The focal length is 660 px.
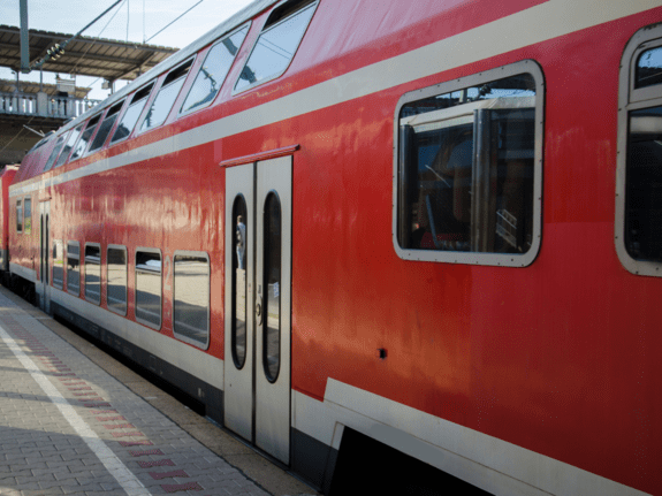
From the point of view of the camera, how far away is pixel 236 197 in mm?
5316

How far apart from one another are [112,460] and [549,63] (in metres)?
4.10

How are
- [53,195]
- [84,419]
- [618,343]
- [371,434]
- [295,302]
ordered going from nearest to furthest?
[618,343] → [371,434] → [295,302] → [84,419] → [53,195]

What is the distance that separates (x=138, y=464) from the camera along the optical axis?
485 centimetres

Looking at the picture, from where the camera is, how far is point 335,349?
158 inches

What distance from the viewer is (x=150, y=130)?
7294mm

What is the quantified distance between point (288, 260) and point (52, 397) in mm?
3640

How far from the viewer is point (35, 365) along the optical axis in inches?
325

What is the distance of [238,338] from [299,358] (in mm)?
1009

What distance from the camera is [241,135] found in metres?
5.25

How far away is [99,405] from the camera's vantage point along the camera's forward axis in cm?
644

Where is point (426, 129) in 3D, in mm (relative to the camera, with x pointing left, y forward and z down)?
(-477, 3281, -592)

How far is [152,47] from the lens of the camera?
95.4ft

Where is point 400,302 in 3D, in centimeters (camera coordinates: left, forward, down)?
(-36, 343, 28)

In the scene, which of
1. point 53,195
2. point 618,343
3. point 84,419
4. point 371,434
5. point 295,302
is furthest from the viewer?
point 53,195

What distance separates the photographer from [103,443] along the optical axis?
5276mm

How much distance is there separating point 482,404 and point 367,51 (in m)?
2.08

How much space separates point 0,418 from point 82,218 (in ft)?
15.5

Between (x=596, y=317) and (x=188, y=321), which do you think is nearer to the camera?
(x=596, y=317)

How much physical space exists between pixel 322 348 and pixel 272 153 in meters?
1.51

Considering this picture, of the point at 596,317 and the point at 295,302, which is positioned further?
the point at 295,302

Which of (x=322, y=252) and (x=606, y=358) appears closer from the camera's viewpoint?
(x=606, y=358)

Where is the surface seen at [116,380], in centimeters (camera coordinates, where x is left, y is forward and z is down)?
(249, 759, 154)
